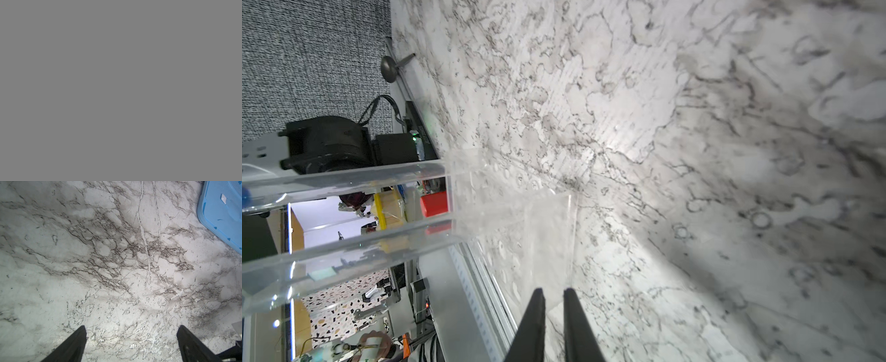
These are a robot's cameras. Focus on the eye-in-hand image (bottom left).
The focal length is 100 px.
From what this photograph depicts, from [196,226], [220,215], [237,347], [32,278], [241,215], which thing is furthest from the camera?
[241,215]

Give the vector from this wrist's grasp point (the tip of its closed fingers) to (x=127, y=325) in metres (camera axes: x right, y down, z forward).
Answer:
(0.005, 0.059, 0.127)

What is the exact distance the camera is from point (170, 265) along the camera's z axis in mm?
252

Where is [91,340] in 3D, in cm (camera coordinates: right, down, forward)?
(-5.6, 12.6, 20.0)

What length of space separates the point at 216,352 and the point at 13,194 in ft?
1.99

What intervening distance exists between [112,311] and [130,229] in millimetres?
169

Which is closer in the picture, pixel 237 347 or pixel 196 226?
pixel 237 347

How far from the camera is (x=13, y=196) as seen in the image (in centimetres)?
17.8

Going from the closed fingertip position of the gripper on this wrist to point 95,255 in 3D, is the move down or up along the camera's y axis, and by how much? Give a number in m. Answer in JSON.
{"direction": "up", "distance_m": 0.082}

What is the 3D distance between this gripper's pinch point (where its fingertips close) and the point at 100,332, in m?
0.14

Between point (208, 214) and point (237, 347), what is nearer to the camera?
point (237, 347)

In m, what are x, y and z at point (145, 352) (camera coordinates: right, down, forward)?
(0.058, 0.179, 0.229)

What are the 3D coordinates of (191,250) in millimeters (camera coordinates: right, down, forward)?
(203, -55, 272)

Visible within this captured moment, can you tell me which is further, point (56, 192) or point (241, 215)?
point (241, 215)

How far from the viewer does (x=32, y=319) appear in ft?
0.59

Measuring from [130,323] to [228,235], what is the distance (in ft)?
1.36

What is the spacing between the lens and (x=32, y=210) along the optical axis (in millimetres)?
183

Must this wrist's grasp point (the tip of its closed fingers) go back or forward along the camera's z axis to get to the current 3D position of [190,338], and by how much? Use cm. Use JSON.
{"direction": "back", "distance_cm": 2.3}

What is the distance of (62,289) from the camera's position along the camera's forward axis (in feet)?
0.62

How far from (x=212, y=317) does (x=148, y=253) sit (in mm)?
289

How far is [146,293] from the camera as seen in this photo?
23.3 centimetres

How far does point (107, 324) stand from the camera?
20.9cm

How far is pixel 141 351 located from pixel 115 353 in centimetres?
6.1

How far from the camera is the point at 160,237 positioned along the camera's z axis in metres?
0.25

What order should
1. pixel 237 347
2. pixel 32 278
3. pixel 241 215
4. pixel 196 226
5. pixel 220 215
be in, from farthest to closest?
pixel 241 215, pixel 220 215, pixel 196 226, pixel 237 347, pixel 32 278

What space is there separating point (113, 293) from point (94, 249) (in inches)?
3.61

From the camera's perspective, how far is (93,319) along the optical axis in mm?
202
